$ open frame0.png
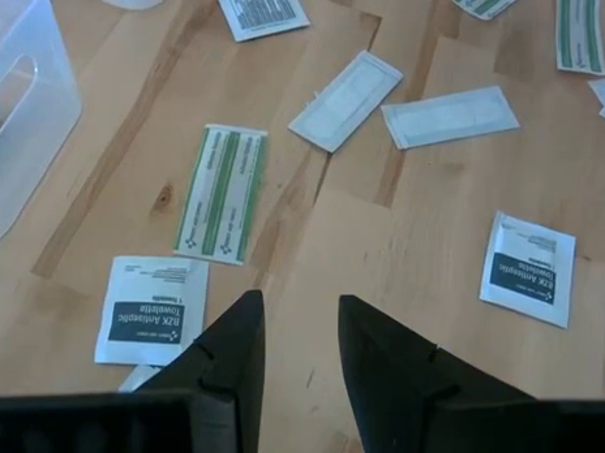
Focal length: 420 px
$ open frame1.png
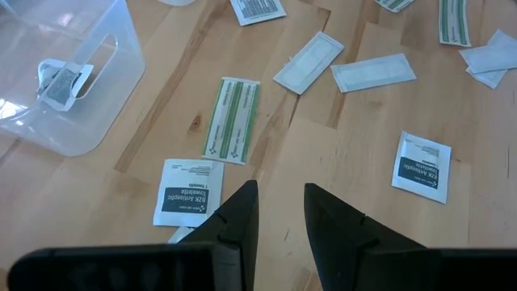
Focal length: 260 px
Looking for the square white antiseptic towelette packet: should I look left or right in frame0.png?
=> right
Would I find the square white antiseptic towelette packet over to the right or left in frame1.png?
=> right
